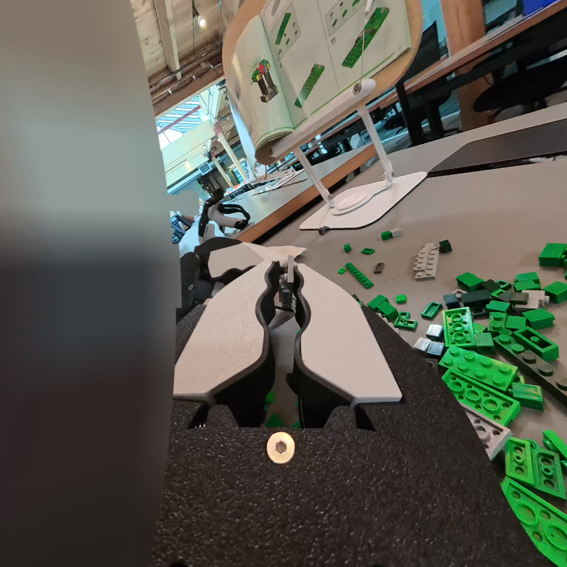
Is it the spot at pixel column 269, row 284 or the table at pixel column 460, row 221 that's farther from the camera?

The table at pixel column 460, row 221.

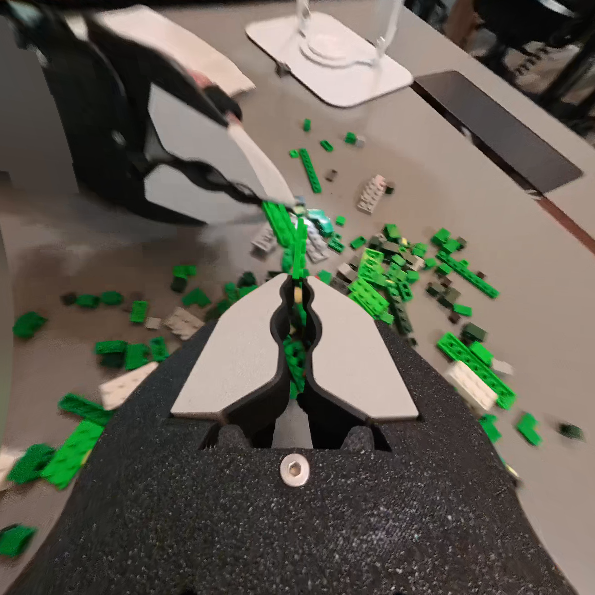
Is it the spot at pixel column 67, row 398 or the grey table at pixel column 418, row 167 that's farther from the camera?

The grey table at pixel column 418, row 167.

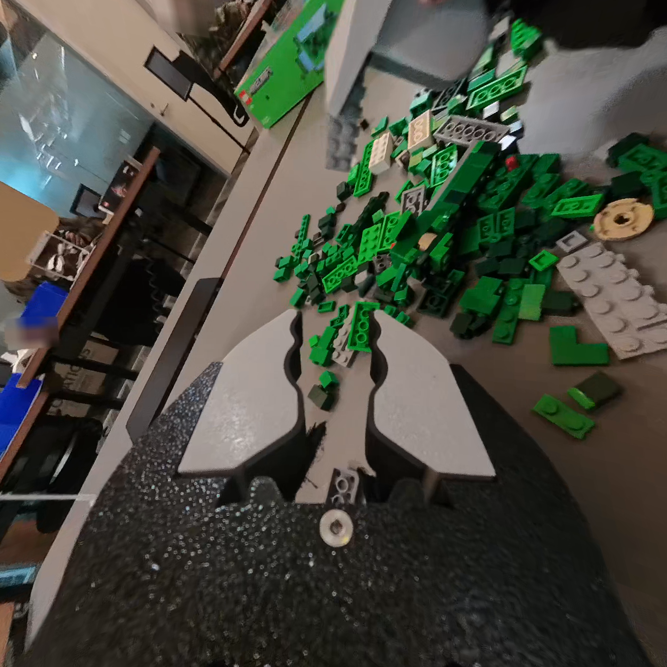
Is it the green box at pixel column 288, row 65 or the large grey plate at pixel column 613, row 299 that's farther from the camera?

The green box.

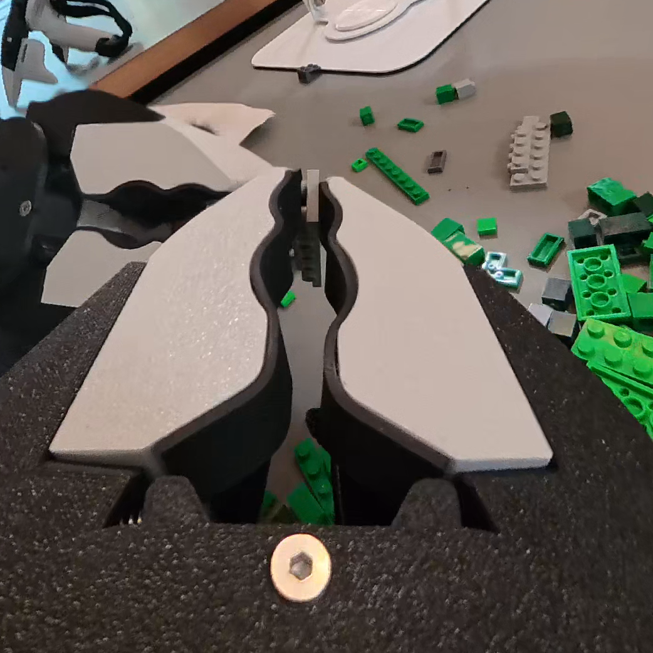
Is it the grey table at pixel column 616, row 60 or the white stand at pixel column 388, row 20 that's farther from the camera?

The white stand.

